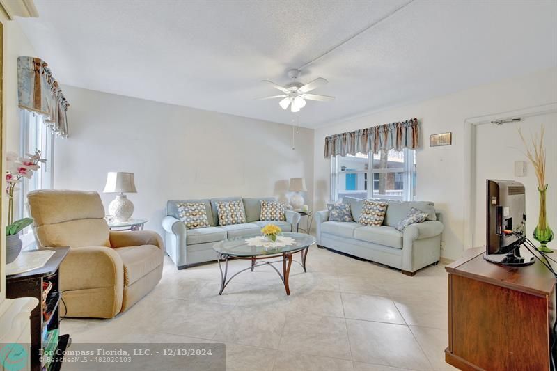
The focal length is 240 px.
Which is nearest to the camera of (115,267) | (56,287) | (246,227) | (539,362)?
(539,362)

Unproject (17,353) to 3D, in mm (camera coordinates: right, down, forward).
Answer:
(-942, 609, 873)

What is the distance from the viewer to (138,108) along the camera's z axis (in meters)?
3.67

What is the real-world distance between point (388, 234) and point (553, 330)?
1910 mm

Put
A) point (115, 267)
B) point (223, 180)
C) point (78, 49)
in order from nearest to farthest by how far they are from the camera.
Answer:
point (115, 267), point (78, 49), point (223, 180)

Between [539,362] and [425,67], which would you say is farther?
[425,67]

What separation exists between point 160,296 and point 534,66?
460 centimetres

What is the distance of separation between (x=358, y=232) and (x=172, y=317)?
8.44ft

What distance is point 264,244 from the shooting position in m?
2.61

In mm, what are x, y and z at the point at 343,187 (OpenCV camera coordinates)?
(1396, 45, 5176)

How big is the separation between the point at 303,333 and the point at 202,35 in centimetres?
256

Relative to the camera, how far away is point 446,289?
8.48ft

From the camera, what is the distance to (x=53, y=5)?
1.76 m

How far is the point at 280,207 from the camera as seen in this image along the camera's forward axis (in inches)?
175

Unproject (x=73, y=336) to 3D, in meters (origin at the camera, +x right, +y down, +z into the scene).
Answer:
(-1.51, 1.11, 1.78)

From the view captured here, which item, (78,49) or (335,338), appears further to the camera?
(78,49)

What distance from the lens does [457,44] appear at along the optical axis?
2189 millimetres

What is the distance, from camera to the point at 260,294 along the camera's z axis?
8.09ft

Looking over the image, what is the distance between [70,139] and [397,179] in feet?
16.3

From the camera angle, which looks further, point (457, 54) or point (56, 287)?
point (457, 54)

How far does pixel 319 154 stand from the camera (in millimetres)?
5508

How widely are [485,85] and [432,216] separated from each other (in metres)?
1.80

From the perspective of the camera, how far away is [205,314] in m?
2.09
